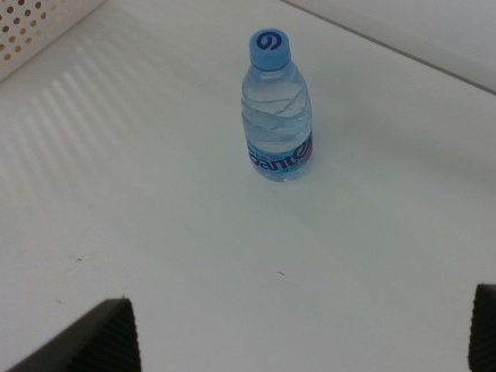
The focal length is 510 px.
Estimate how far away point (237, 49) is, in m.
0.61
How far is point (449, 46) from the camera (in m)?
0.62
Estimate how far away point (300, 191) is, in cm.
51.8
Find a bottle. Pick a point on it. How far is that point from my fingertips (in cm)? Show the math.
Where the fingertips would meet: pixel (308, 346), depth: about 11.9 cm
Bottle: pixel (277, 101), depth: about 44.2 cm
Forward = object depth - fingertip depth = 44.2 - 11.9 = 32.3 cm
Right of the fingertips: about -0.7 cm
Down from the fingertips: about -12.3 cm
Distance = sqrt(forward^2 + right^2 + down^2) = sqrt(32.3^2 + (-0.7)^2 + (-12.3)^2) = 34.6 cm
